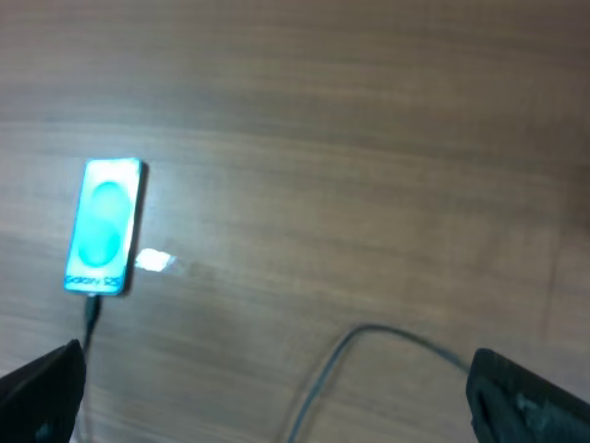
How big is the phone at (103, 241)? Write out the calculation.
Real size ≈ 14.6 cm
Endpoints: (94, 294), (119, 158)
Apparent size = √((119 − 94)² + (294 − 158)²) = 138 px
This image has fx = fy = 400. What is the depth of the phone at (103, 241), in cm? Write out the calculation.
Depth = focal length × real size ÷ apparent size = 400 × 14.6 ÷ 138 = 42.3 cm
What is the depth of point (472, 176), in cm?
36.7
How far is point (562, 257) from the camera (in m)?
0.336
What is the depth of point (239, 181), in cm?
41.0
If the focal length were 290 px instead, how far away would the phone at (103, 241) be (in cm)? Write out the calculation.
Depth = focal length × real size ÷ apparent size = 290 × 14.6 ÷ 138 = 30.7 cm
